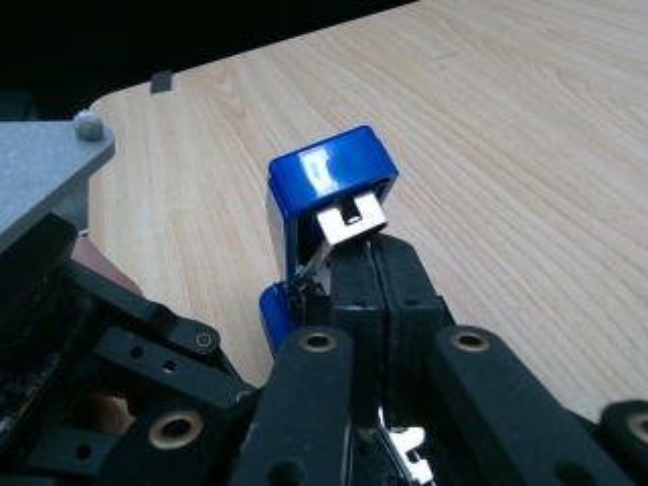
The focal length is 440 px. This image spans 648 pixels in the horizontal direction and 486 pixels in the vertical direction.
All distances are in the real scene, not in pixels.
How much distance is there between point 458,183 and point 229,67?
29.0 centimetres

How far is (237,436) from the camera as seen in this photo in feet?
0.20

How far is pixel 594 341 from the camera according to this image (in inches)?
6.91

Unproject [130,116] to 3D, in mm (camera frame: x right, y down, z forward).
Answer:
(-174, -114, 398)

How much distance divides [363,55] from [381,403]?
390 millimetres

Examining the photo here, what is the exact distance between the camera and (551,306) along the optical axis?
190 mm

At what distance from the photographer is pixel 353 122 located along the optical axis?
1.077ft

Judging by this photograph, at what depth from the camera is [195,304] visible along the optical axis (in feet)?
0.73

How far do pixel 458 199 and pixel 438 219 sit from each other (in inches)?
0.81

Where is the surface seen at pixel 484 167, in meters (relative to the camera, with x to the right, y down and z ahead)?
(0.099, -0.046, 0.267)

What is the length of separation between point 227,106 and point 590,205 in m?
0.29

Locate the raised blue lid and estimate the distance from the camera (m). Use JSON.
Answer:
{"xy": [333, 187], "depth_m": 0.097}

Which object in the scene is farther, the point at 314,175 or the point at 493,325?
the point at 493,325

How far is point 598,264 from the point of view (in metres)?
0.20

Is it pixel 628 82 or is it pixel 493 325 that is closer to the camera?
pixel 493 325

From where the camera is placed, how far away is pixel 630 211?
222 millimetres

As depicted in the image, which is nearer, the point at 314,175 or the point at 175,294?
the point at 314,175

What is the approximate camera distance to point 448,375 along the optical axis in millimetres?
65
